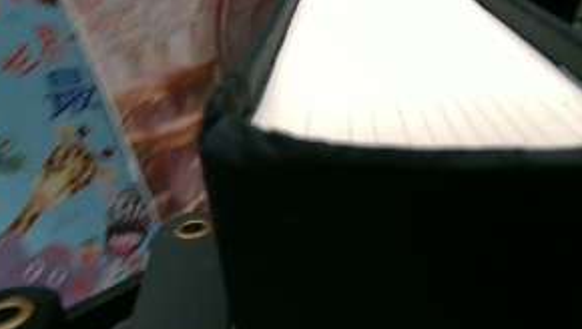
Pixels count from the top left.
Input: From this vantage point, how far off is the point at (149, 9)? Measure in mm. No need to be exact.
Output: 221 millimetres.
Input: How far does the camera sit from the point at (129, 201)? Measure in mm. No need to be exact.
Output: 312 millimetres.
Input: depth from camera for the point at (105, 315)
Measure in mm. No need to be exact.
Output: 79 millimetres.
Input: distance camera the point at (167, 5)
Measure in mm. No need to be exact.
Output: 227 millimetres.
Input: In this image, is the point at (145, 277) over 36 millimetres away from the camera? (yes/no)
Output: Yes.
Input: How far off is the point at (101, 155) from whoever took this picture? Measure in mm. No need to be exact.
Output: 287 millimetres.
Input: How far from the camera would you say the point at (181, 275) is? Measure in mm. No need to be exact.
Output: 74 millimetres.
